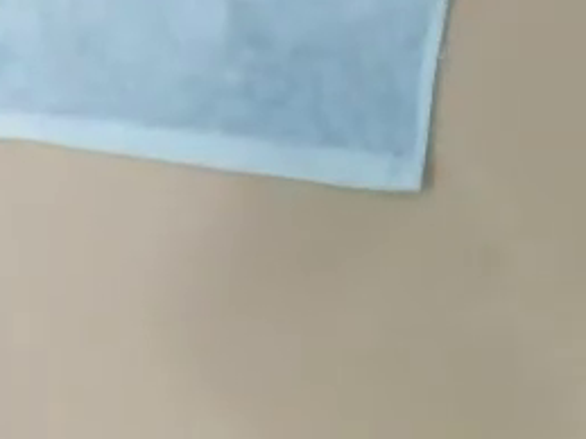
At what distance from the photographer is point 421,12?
16.99 inches

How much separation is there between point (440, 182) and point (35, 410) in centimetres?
32.3

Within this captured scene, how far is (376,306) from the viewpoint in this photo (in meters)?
0.449

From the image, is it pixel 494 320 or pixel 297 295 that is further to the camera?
pixel 297 295

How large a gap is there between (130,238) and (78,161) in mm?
64

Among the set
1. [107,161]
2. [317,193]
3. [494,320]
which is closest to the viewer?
[494,320]

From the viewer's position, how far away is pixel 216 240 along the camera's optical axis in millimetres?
485

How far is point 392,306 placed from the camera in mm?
445

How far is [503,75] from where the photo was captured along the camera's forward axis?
417mm

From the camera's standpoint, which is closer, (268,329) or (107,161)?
(268,329)

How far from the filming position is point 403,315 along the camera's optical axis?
0.442 meters

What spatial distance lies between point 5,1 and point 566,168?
0.392m

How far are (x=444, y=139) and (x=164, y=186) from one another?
0.569ft

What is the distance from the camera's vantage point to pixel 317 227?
460mm

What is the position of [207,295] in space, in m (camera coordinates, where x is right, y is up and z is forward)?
(-0.052, -0.044, 0.490)

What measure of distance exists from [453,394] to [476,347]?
0.030 m

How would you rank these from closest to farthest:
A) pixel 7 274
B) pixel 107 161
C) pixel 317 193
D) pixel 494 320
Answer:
pixel 494 320 < pixel 317 193 < pixel 107 161 < pixel 7 274

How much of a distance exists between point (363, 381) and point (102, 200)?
201 mm

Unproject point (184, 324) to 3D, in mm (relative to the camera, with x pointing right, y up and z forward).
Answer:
(-67, -63, 497)

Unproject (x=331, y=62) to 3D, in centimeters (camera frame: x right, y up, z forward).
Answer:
(2.0, 8.7, 45.2)

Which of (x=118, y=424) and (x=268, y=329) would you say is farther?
(x=118, y=424)

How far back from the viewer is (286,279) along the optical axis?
18.46 inches

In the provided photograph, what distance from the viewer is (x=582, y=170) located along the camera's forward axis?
15.83 inches
